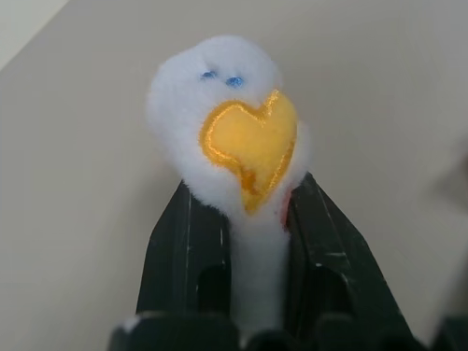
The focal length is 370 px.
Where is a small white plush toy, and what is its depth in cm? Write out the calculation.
Pixel: (233, 135)
Edges: (194, 47), (286, 264)
Span in pixels = √((286 − 194)² + (264 − 47)²) = 236 px
Physical span ≈ 4.9 cm
Distance = focal length × physical span / span in pixels = 370 × 4.9 / 236 = 7.7 cm
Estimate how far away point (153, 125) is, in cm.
7.9
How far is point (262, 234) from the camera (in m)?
0.07
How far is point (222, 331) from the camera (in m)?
0.05
